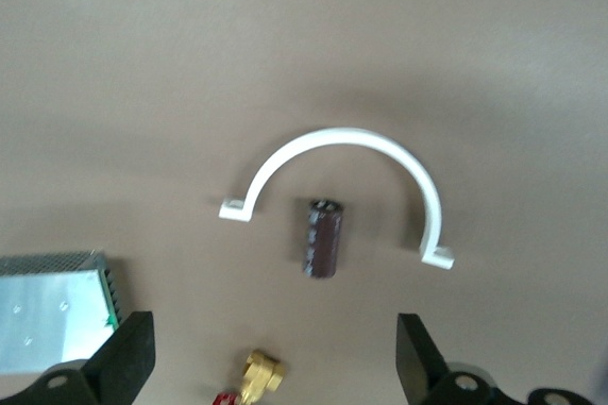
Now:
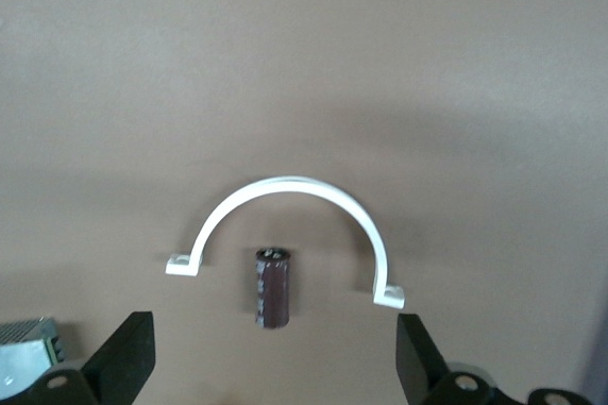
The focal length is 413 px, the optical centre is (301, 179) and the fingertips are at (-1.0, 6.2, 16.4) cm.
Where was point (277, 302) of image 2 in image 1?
[326, 253]
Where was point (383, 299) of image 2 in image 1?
[431, 258]
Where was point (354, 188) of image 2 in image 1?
[413, 144]
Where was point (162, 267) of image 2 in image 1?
[215, 210]
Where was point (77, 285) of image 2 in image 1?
[129, 222]
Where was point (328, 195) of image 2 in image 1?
[387, 149]
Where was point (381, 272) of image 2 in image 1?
[432, 232]
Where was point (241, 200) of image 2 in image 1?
[299, 150]
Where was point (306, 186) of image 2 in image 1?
[366, 139]
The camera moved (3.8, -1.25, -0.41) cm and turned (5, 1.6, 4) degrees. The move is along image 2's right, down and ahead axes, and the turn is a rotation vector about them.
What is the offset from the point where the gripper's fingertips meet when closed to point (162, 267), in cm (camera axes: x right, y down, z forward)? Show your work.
Same point in image 1: (215, 210)
Lens distortion: small
Corrected for the turn = (215, 210) rotated by (-5, -1.6, -4) degrees = (206, 253)
Disparity in x = 206 - 162 = 44 px
Pixels from centre = 206 - 301 = -95 px
Depth = (focal length * move right - pixels from centre * move ahead) / disparity = (413 * 3.8 - (-95) * (-0.41)) / 44 = (1569.4 - 38.95) / 44 = 1530.45 / 44 = 34.8 cm
Right of the camera = (x - centre x) * depth / focal length = (162 - 301) * 34.8 / 413 = -11.7 cm
Down from the camera = (y - centre y) * depth / focal length = (267 - 179) * 34.8 / 413 = 7.4 cm
From the fingertips = (right, down, depth) - fingertips = (-11.7, 7.4, 34.8) - (-1.0, 6.2, 16.4) = (-10.7, 1.2, 18.4) cm
Is that point where the fingertips would close? no
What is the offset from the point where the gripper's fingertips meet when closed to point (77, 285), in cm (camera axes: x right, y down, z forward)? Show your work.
Same point in image 1: (129, 222)
Lens distortion: small
Corrected for the turn = (129, 222) rotated by (-5, -1.6, -4) degrees = (118, 272)
Disparity in x = 118 - 77 = 41 px
Pixels from centre = 118 - 301 = -183 px
Depth = (focal length * move right - pixels from centre * move ahead) / disparity = (413 * 3.8 - (-183) * (-0.41)) / 41 = (1569.4 - 75.03) / 41 = 1494.37 / 41 = 36.4 cm
Right of the camera = (x - centre x) * depth / focal length = (77 - 301) * 36.4 / 413 = -19.7 cm
Down from the camera = (y - centre y) * depth / focal length = (285 - 179) * 36.4 / 413 = 9.3 cm
From the fingertips = (right, down, depth) - fingertips = (-19.7, 9.3, 36.4) - (-1.0, 6.2, 16.4) = (-18.7, 3.1, 20.0) cm
Is that point where the fingertips would close? no
